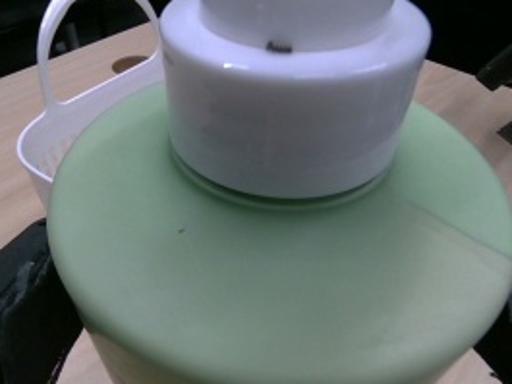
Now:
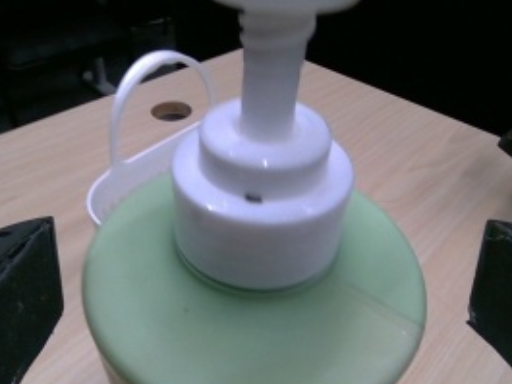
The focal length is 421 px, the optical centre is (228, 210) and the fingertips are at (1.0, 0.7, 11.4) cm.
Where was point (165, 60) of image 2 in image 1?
out of view
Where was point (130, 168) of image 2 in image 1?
[69, 110]
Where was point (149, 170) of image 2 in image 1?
[93, 110]
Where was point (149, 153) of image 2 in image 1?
[91, 93]
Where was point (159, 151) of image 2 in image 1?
[103, 90]
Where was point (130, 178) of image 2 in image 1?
[69, 121]
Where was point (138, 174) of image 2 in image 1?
[79, 116]
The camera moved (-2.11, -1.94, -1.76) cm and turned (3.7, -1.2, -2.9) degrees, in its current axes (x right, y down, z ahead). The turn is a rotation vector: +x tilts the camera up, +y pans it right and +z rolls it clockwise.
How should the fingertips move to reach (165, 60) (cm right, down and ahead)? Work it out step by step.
Same point in image 1: out of view, so can't triangulate
Depth ≈ 24.5 cm
Right of the camera = (x - centre x) × depth / focal length = (165 - 228) × 24.5 / 421 = -3.7 cm
Down from the camera = (y - centre y) × depth / focal length = (60 - 210) × 24.5 / 421 = -8.7 cm
Offset = (right, down, depth) - fingertips = (-3.7, -8.7, 24.5) - (1.0, 0.7, 11.4) = (-4.7, -9.4, 13.1) cm
Would the fingertips close on that exact spot? no
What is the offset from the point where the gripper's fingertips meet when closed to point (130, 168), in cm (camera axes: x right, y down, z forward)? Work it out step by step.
Same point in image 1: (69, 110)
Lens distortion: small
Without the rotation = (69, 110) rotated by (-3.7, 1.2, 2.9) degrees = (86, 131)
Shift in x = 86 - 130 = -44 px
Pixels from centre = 86 - 228 = -142 px
Depth = (focal length × move right - pixels from centre × move ahead) / shift = (421 × (-2.11) - (-142) × (-1.76)) / (-44) = (-888.31 - 249.92) / (-44) = -1138.23 / (-44) = 25.9 cm
Right of the camera = (x - centre x) × depth / focal length = (130 - 228) × 25.9 / 421 = -6.0 cm
Down from the camera = (y - centre y) × depth / focal length = (168 - 210) × 25.9 / 421 = -2.6 cm
Offset = (right, down, depth) - fingertips = (-6.0, -2.6, 25.9) - (1.0, 0.7, 11.4) = (-7.0, -3.3, 14.5) cm
Would the fingertips close on that exact spot? no
